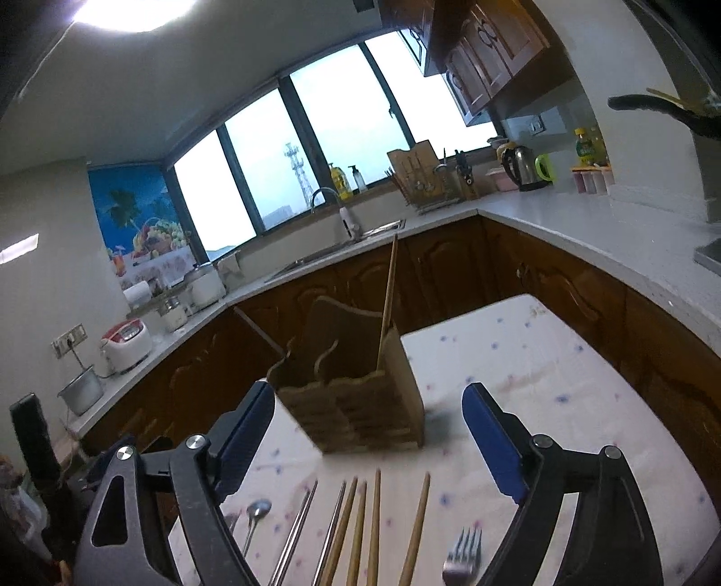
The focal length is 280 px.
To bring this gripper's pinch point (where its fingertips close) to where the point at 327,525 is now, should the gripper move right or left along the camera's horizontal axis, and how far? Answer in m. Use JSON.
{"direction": "left", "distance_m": 0.037}

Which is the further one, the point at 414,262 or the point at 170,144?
the point at 170,144

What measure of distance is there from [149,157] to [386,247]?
2.089m

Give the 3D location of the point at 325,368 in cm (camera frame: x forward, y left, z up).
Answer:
(26.3, 3.8, -5.9)

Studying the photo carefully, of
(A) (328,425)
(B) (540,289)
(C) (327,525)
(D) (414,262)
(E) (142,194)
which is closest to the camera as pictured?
(C) (327,525)

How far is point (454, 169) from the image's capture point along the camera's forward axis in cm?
129.5

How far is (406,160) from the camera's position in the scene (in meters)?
1.319

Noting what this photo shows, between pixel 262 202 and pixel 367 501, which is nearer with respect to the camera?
pixel 367 501

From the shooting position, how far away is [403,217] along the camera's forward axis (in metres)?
1.537

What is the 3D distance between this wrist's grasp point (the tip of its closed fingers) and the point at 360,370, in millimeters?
176

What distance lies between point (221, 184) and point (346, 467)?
2118 millimetres

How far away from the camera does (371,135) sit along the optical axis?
4.785ft

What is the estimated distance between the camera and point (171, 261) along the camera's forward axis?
169.0 centimetres

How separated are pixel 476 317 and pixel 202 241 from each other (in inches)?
86.05

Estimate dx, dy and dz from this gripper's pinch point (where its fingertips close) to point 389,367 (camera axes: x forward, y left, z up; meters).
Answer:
(0.107, -0.020, -0.015)

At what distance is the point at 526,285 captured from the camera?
697 millimetres

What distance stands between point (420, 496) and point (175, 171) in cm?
259.6

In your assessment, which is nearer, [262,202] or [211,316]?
[211,316]

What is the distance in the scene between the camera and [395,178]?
1.350 m

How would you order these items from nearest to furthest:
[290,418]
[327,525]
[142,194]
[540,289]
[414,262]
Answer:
[327,525] → [290,418] → [540,289] → [414,262] → [142,194]

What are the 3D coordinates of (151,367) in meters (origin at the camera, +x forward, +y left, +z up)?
(0.832, 0.836, -0.230)

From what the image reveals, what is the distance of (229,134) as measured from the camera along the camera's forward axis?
5.181ft

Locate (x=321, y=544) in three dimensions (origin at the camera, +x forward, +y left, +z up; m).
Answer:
(0.189, 0.041, -0.223)

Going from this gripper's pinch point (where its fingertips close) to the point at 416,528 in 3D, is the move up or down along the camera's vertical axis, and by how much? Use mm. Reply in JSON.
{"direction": "down", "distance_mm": 153}

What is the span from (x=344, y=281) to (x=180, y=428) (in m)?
0.957

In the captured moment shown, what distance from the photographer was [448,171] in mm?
1297

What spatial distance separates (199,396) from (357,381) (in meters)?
1.113
